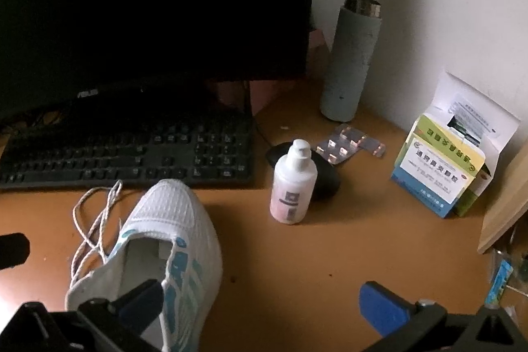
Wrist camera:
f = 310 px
Operator: If you reflected this image in a mirror held along its bottom edge, would the reflection show the pink-labelled bottle at (295, 171) to the left or right of the shoe?
Robot: right
Operator: Nudge the pink-labelled bottle at (295, 171) a little leftward in the picture: are the shoe and the pink-labelled bottle at (295, 171) then further apart or closer together?
Robot: closer together
